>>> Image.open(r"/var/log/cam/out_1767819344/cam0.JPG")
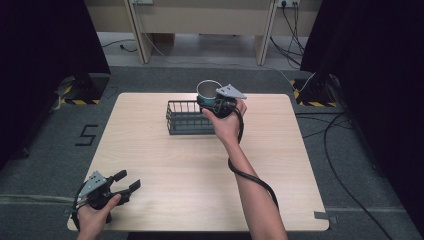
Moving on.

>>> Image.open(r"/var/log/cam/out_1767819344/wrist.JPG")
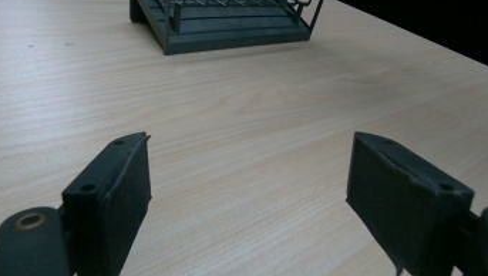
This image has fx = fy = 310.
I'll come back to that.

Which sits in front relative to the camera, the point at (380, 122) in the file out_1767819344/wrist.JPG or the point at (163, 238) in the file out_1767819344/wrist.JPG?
the point at (163, 238) in the file out_1767819344/wrist.JPG
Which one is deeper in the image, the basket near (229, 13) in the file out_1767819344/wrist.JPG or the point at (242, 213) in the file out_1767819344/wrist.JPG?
the basket near (229, 13) in the file out_1767819344/wrist.JPG
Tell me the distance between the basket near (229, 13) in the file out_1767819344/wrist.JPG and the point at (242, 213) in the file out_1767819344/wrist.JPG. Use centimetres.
about 29.3 centimeters
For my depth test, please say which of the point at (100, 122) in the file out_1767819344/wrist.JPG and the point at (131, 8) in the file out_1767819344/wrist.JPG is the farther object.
the point at (131, 8) in the file out_1767819344/wrist.JPG
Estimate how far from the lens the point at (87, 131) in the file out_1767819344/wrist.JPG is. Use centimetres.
about 20.9 centimeters
